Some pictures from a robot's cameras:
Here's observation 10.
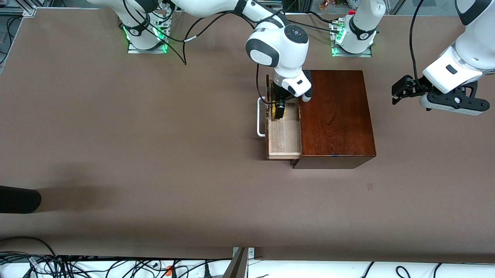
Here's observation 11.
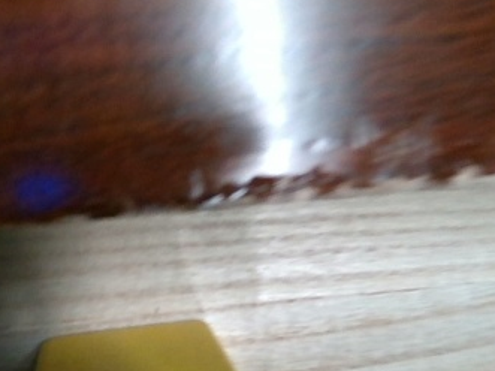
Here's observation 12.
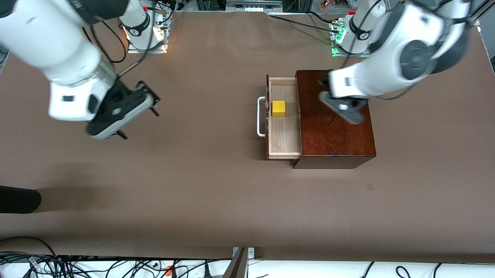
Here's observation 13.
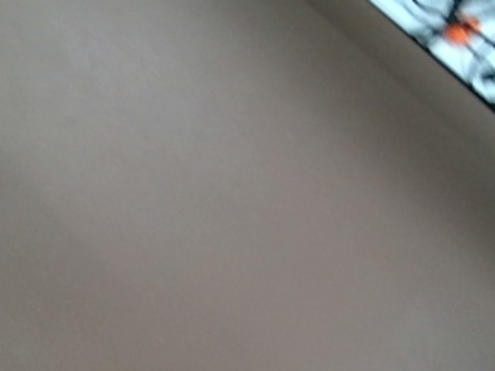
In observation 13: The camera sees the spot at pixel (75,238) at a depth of 60 cm.
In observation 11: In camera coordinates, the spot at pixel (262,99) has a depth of 8 cm.
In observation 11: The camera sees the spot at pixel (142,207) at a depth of 7 cm.
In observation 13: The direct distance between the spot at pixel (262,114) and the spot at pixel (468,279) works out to 28 cm.
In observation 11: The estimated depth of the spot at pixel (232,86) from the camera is 8 cm.
